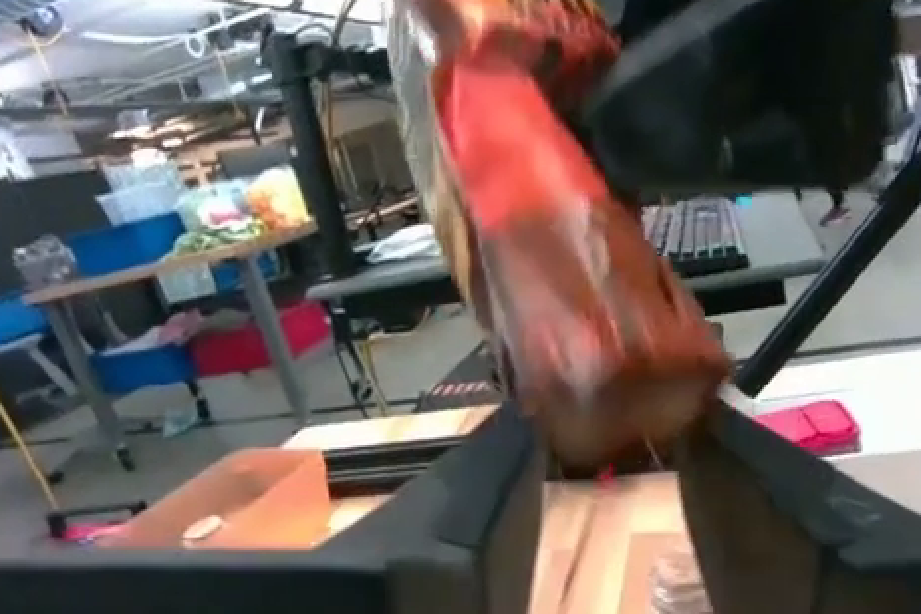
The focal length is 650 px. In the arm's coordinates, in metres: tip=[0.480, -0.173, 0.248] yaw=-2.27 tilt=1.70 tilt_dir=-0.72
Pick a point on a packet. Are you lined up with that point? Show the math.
Packet: pixel (503, 48)
Where the gripper would land if lowered straight down: (611, 414)
Error right in the image: about -0.006 m
Error up in the image: about -0.004 m
Image right, in the arm's axes = (cos(yaw), sin(yaw)) = (cos(-2.27), sin(-2.27)) = (-0.644, -0.765)
Image up, in the arm's axes = (-sin(yaw), cos(yaw)) = (0.765, -0.644)
Move = error right * image right + error up * image up = -0.006 * (-0.644, -0.765) + (-0.004) * (0.765, -0.644) = (0.001, 0.007) m
Goal = tip + move = (0.480, -0.173) + (0.001, 0.007) = (0.481, -0.166) m
Length of the move = sqrt(0.001^2 + 0.007^2) = 0.007 m
Lined up (within 0.02 m)? 0.007 < 0.02, so yes
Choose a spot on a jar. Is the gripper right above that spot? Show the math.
Jar: pixel (679, 601)
Where the gripper would land if lowered straight down: (611, 414)
Error right in the image: about 0.022 m
Error up in the image: about 0.203 m (measured in the arm's xy plane; from this camera angle, the point appears below the landing spot)
Image right, in the arm's axes = (cos(yaw), sin(yaw)) = (cos(-2.27), sin(-2.27)) = (-0.644, -0.765)
Image up, in the arm's axes = (-sin(yaw), cos(yaw)) = (0.765, -0.644)
Move = error right * image right + error up * image up = 0.022 * (-0.644, -0.765) + 0.203 * (0.765, -0.644) = (0.141, -0.148) m
Goal = tip + move = (0.480, -0.173) + (0.141, -0.148) = (0.621, -0.321) m
Length of the move = sqrt(0.141^2 + (-0.148)^2) = 0.204 m
Lined up (within 0.02 m)? 0.204 >= 0.02, so no
